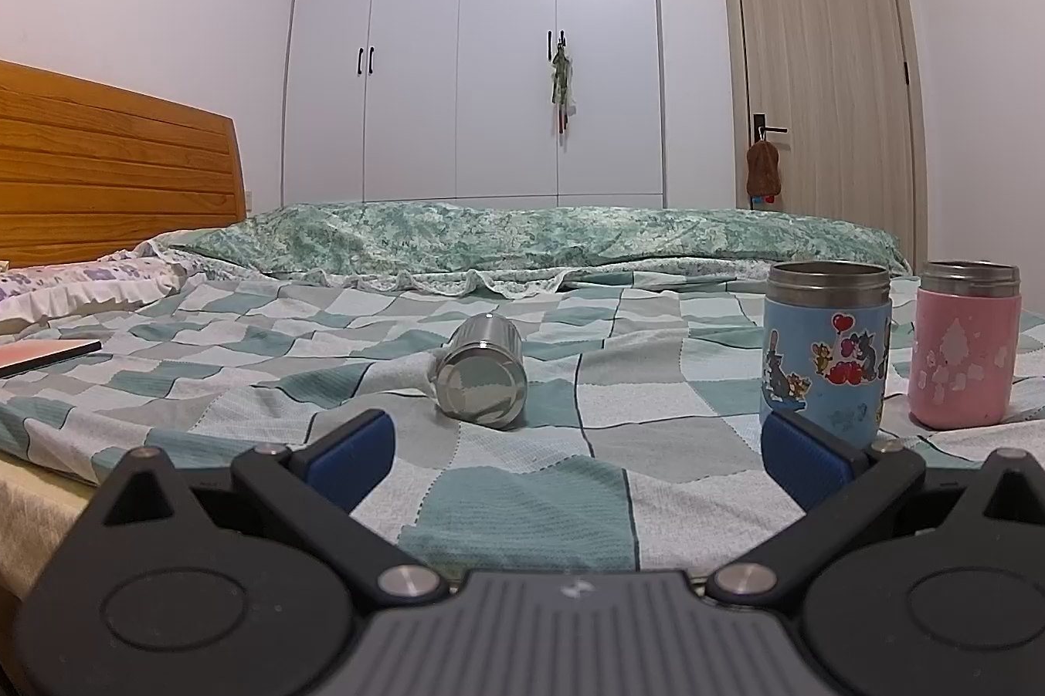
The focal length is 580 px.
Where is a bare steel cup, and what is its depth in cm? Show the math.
Position in the image: (483, 382)
Opposite edges: (436, 357), (526, 379)
Size in the image = √((526 − 436)² + (379 − 357)²) = 93 px
True size ≈ 6.5 cm
Depth = focal length × true size / size in the image = 580 × 6.5 / 93 = 40.5 cm
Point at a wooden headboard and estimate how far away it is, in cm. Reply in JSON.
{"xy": [96, 158], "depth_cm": 118.4}
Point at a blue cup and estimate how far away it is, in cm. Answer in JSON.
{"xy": [826, 348], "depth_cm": 30.8}
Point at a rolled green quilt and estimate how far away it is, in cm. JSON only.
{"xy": [554, 236], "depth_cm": 124.3}
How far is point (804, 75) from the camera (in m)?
2.32
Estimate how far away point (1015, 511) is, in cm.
7.1
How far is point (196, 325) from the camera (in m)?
0.73
